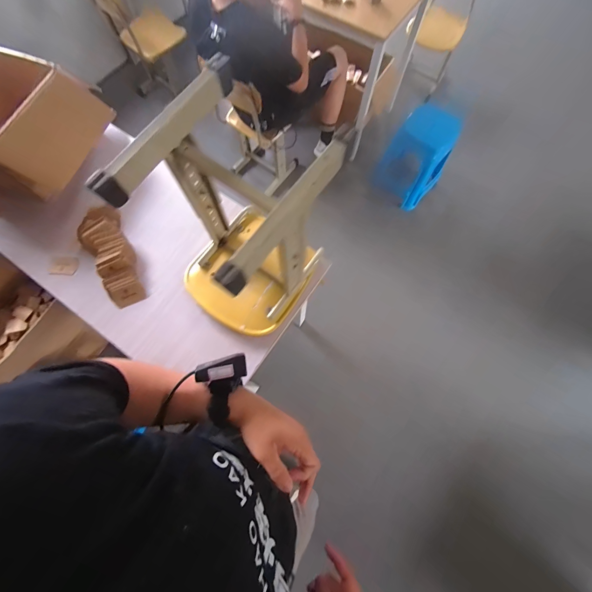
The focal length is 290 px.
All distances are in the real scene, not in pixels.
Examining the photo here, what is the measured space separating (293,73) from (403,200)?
3.105ft

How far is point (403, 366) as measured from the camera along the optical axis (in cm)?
208.6

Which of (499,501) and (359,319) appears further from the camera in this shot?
(359,319)

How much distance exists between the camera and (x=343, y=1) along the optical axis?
1.36 m

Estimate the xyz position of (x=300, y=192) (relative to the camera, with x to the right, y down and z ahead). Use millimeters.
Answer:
(8, -167, 462)

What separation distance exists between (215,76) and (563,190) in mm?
2199

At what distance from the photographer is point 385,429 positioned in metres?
1.96

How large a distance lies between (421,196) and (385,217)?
0.25 m

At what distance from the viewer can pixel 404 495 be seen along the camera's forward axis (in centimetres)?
179.0

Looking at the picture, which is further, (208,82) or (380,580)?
(380,580)

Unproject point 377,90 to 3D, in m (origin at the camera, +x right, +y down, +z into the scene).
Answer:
(0.588, -1.476, 2.051)

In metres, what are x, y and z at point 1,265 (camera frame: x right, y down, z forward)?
(-1.288, -0.133, 1.246)

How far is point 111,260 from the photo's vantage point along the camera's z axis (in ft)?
2.94

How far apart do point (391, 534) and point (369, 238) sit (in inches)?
76.77

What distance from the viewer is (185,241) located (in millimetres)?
958

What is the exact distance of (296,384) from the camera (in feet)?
7.77

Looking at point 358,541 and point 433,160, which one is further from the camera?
point 358,541

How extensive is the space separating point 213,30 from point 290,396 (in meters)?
2.25

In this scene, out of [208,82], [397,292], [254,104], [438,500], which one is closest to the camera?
[208,82]

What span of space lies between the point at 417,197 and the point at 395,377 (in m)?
1.25

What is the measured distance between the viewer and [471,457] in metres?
1.64

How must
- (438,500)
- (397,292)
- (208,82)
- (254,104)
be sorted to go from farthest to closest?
(397,292)
(438,500)
(254,104)
(208,82)

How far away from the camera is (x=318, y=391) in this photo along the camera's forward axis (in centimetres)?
230.3
